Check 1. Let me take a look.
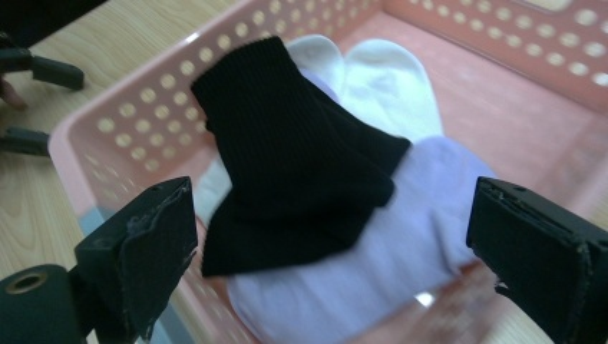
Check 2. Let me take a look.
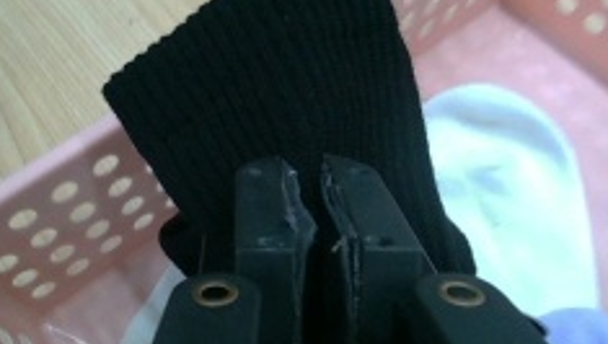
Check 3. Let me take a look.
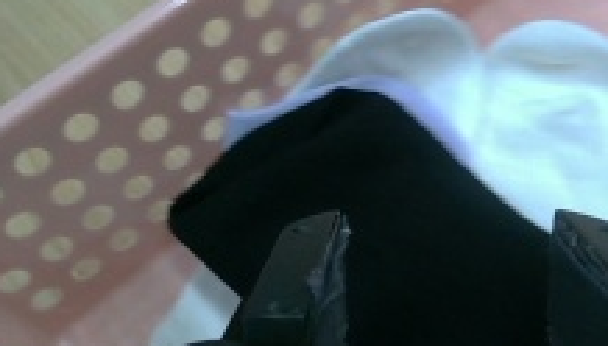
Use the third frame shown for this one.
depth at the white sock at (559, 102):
21.3 cm
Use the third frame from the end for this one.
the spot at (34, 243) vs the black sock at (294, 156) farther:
The spot at (34, 243)
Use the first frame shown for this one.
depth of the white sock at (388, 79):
24.7 cm
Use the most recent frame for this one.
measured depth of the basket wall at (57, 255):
19.7 cm
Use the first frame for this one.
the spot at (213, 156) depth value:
24.4 cm
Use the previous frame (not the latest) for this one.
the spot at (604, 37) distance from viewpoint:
25.7 cm
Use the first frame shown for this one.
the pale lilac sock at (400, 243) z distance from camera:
18.1 cm
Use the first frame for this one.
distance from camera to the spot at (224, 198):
19.5 cm
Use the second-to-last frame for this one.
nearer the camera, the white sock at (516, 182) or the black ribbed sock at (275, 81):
The black ribbed sock
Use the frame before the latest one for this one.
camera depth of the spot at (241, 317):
6.3 cm
